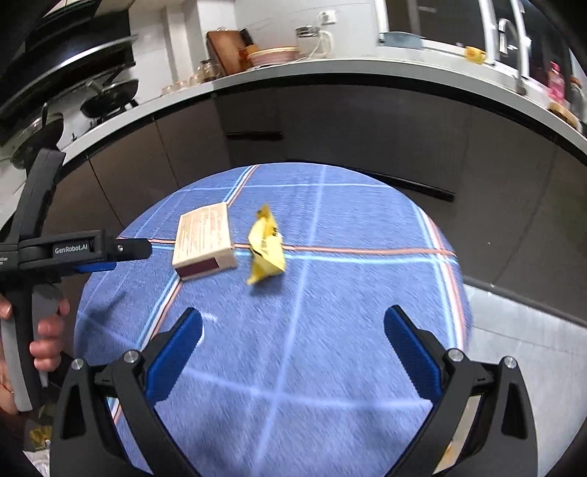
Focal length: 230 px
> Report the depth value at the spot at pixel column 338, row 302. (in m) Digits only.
0.211
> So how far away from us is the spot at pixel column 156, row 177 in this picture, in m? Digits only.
0.767
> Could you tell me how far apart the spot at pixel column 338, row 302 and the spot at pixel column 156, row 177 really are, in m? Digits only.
0.886
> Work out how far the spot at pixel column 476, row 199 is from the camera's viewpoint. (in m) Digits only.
0.561
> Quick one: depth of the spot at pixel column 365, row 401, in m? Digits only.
0.136
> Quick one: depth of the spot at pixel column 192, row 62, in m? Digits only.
1.018
